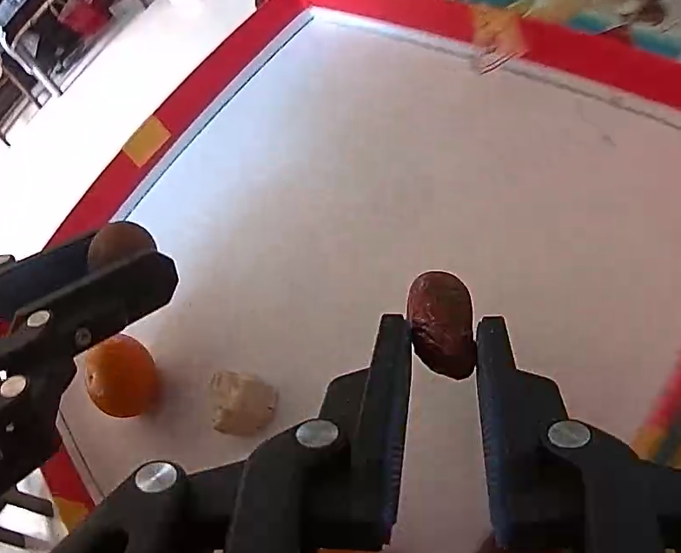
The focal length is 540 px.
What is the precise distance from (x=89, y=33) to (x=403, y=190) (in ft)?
13.416

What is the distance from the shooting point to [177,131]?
10.56 inches

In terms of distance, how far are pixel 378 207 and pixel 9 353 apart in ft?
0.451

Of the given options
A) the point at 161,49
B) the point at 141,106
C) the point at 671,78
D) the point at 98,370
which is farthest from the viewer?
the point at 161,49

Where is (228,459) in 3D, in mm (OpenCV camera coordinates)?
(-40, 64, 177)

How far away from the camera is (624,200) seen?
0.510ft

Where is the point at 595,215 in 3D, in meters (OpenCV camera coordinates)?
(0.082, -0.018, 0.158)

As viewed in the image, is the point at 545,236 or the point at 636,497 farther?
the point at 545,236

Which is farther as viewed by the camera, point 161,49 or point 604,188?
point 161,49

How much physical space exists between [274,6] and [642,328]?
24.5 centimetres

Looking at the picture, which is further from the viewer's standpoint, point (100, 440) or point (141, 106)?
point (141, 106)

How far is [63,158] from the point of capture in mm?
2411

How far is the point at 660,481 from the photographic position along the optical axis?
0.069m

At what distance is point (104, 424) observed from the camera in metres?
0.212

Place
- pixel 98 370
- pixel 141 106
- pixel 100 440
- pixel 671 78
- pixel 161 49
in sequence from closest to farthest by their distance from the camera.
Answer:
pixel 671 78, pixel 98 370, pixel 100 440, pixel 141 106, pixel 161 49

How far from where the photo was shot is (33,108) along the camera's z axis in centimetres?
324.0

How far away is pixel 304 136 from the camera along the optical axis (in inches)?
9.24

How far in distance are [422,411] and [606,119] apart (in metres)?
0.122

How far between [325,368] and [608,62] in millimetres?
147

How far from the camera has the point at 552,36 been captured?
0.174 metres

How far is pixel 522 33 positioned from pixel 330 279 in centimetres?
12.0

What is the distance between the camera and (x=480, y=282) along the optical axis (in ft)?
0.546

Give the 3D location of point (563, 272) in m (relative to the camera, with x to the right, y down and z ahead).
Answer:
(0.068, 0.000, 0.156)
